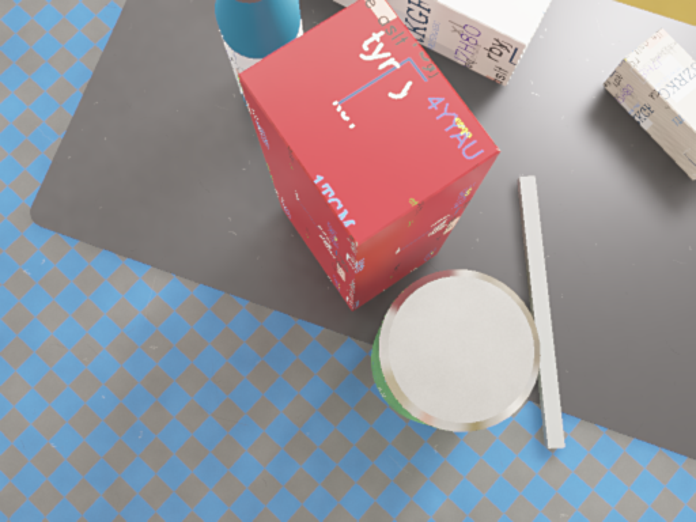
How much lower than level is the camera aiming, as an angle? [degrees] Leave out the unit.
79

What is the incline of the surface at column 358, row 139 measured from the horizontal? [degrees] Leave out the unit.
0

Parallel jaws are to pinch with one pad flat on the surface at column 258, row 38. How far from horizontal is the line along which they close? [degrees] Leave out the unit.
18

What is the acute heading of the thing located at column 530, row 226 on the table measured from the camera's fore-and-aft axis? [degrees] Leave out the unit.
4

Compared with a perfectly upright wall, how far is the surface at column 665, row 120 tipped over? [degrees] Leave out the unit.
0

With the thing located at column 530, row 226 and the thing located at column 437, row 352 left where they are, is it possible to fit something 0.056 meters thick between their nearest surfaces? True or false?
False.

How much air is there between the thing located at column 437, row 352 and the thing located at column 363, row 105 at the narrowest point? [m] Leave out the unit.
0.015

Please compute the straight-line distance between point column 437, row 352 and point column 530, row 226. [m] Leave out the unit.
0.153

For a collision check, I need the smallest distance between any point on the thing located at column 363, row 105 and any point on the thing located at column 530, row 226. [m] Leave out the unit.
0.055

